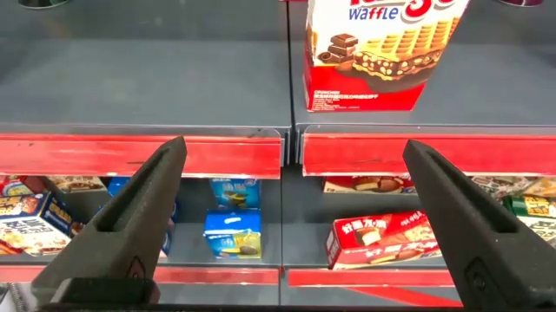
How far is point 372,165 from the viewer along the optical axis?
0.26 meters

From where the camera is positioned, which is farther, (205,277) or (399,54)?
(205,277)

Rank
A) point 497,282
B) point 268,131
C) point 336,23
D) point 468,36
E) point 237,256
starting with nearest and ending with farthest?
point 497,282
point 336,23
point 268,131
point 468,36
point 237,256

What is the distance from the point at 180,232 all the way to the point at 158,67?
396mm

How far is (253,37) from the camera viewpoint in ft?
1.10

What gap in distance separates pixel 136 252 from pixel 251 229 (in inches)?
16.53

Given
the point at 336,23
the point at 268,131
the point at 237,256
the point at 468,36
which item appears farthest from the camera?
the point at 237,256

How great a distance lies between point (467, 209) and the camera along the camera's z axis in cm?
8.4

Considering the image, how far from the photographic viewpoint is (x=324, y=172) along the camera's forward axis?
0.867 feet

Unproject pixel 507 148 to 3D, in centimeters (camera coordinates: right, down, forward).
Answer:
(20.6, -0.6, 25.0)

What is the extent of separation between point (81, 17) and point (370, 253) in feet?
1.84

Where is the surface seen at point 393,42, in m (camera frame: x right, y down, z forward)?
(0.084, -0.081, 0.202)

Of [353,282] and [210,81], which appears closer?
[210,81]

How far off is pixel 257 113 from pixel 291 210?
15.75 inches

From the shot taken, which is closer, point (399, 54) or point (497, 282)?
point (497, 282)

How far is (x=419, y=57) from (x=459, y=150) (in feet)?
0.32

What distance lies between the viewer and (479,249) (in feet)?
0.25

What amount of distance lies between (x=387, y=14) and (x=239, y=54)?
0.573 feet

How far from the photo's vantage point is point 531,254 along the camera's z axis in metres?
0.07

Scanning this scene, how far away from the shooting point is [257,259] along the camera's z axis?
0.56m

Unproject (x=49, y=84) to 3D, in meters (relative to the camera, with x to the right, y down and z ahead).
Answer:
(-0.232, -0.072, 0.288)

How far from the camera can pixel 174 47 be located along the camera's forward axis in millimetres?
325

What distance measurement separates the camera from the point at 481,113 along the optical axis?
0.25 m
